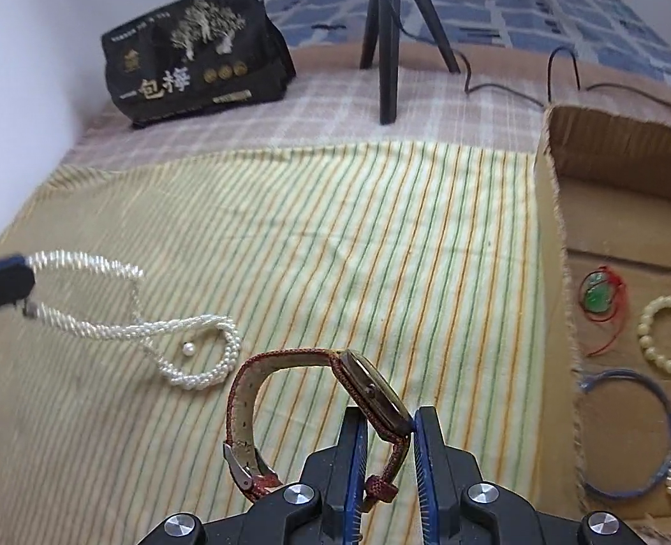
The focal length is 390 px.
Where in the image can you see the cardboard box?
[552, 213]

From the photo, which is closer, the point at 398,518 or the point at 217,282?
the point at 398,518

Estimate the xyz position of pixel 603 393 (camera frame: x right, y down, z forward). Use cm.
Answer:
(13.8, 6.0, 16.1)

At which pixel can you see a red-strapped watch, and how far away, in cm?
(296,404), 20.2 cm

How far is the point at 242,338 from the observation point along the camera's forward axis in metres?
0.232

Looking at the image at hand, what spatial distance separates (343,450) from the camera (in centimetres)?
8.9

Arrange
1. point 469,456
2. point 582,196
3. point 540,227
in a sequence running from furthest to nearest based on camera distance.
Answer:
point 582,196 > point 540,227 > point 469,456

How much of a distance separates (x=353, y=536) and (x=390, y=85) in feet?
1.198

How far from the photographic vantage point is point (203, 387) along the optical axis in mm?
219

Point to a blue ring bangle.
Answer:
(631, 436)

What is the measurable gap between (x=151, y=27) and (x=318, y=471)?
501mm

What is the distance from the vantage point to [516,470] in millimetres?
156

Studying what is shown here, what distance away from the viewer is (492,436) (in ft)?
0.555

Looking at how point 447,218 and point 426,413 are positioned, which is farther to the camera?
point 447,218

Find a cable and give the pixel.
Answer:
(577, 78)

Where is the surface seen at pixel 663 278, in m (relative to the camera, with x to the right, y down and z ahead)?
(0.213, -0.003, 0.191)

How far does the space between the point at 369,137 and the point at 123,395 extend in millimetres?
282

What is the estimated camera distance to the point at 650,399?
0.151 metres

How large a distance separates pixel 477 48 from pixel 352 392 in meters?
0.498

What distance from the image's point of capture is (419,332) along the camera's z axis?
212mm

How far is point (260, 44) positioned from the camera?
370mm
